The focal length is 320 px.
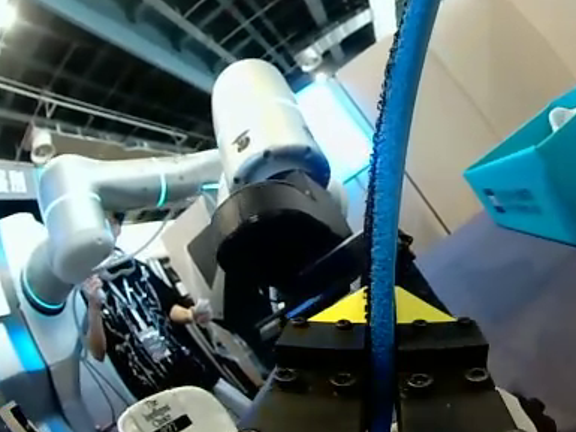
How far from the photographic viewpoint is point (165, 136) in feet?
19.748

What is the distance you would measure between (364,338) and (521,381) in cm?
21.6

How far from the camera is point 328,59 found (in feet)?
18.437

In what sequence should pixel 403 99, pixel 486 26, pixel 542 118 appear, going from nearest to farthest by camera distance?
pixel 403 99 < pixel 542 118 < pixel 486 26

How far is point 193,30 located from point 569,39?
189.58 inches

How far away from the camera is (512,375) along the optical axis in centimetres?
19.5

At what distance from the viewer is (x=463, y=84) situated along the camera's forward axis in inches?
65.98

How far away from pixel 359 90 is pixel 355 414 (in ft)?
7.010

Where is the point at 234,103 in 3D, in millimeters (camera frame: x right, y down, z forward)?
(-59, -110, 304)

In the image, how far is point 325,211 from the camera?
0.716 feet

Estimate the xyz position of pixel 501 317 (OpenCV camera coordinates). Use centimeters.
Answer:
(23.1, 12.7, 28.6)

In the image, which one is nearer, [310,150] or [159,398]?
[159,398]

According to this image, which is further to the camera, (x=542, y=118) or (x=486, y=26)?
(x=486, y=26)

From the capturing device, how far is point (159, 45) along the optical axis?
13.488ft

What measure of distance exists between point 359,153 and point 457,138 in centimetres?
65.0

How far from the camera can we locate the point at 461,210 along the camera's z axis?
1.796 metres

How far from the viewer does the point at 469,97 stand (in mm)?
1674

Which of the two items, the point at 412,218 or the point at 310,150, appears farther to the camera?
the point at 412,218

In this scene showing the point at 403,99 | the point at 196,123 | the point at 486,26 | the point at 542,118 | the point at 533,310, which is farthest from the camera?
the point at 196,123

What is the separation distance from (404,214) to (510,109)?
3.323 ft

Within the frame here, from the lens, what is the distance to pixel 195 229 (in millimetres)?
2843

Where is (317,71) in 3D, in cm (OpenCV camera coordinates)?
(48.2, -283.4, 574.1)

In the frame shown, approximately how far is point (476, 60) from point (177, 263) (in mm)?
3086
